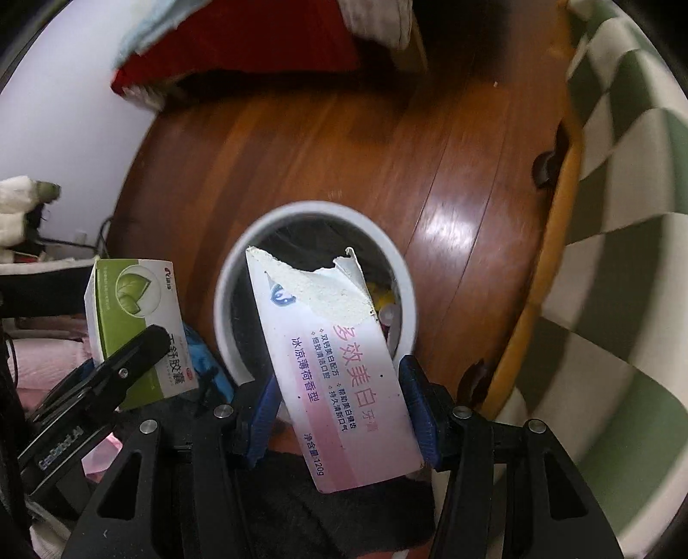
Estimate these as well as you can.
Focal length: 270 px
Of the torn toothpaste box seen at (x=339, y=377) and the bin seen at (x=228, y=301), the camera is closer to the torn toothpaste box.
Point (x=283, y=512) is at a depth of 186 millimeters.
The distance between the lens and point (x=305, y=499) is 209 millimeters.
The distance from the camera to point (x=342, y=112) is 583 millimeters.
